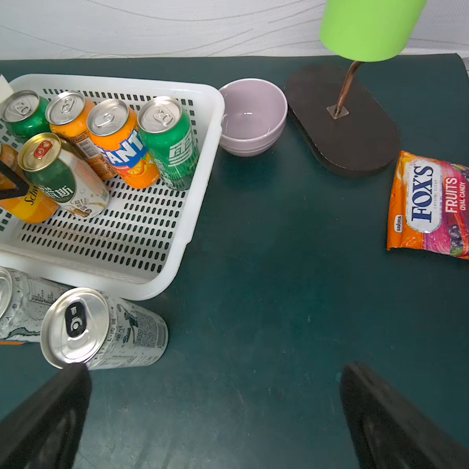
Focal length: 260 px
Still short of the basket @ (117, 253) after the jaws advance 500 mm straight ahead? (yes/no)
No
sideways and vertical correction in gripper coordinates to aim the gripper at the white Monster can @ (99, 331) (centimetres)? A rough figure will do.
8 cm to the left and 6 cm down
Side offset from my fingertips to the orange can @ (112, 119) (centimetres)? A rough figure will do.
12 cm to the left
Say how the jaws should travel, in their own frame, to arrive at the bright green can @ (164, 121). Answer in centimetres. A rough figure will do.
6 cm to the left, 6 cm up and 27 cm forward
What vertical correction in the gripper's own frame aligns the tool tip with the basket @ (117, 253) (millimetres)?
110 mm down
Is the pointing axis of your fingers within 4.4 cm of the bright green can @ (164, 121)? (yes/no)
No
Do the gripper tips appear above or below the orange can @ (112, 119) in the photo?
Below
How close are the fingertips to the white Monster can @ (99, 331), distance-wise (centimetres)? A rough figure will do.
About 13 cm
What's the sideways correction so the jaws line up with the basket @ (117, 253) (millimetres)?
135 mm to the left
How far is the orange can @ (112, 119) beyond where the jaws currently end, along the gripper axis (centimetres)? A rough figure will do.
About 28 cm
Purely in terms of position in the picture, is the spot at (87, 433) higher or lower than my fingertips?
Lower
